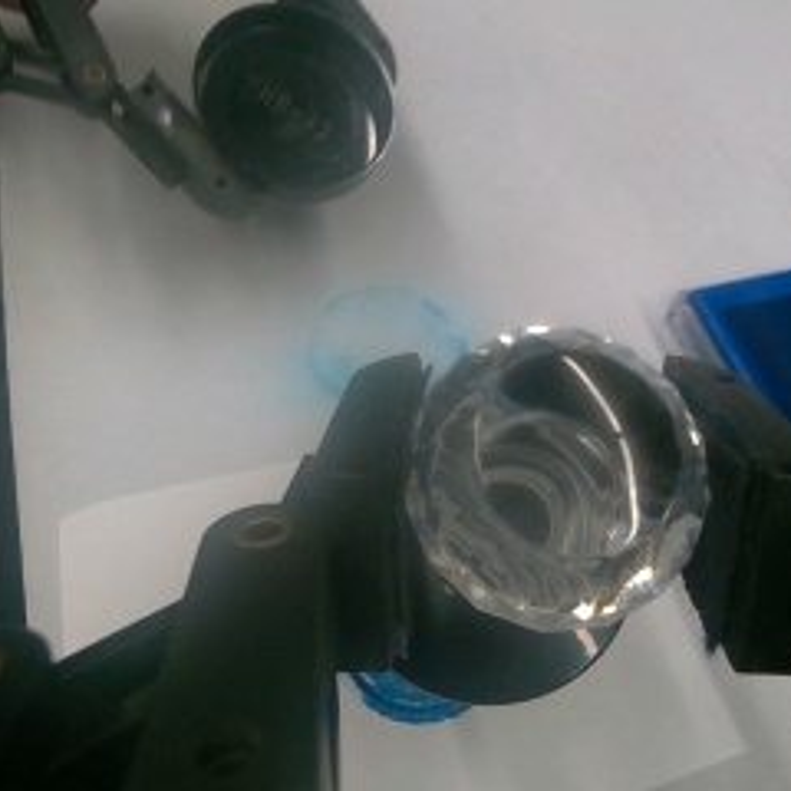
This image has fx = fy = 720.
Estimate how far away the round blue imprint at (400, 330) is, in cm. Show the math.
True size ~ 4.4 cm
Opposite edges: (311, 350), (450, 319)
Size in the image = sqrt((450 - 311)**2 + (350 - 319)**2) = 142 px
Distance from the camera = focal length * true size / size in the image = 720 * 4.4 / 142 = 22.3 cm
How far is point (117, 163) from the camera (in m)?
0.25
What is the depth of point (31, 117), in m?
0.25
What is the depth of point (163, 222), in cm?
23.7
